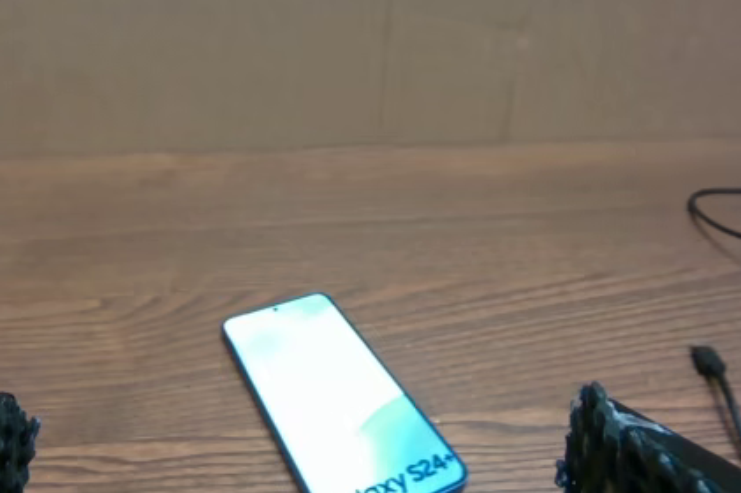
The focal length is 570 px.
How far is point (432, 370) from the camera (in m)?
0.34
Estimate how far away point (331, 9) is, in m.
0.56
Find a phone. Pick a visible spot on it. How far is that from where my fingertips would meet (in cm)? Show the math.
Where the fingertips would meet: pixel (299, 422), depth ≈ 9.5 cm
Phone: pixel (375, 463), depth ≈ 27.5 cm
Forward = object depth - fingertip depth = 27.5 - 9.5 = 18.0 cm
Right of the fingertips ≈ 3.5 cm
Down from the fingertips ≈ 8.4 cm
Total distance = √(forward² + right² + down²) = √(18.0² + 3.5² + 8.4²) = 20.2 cm
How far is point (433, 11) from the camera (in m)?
0.58
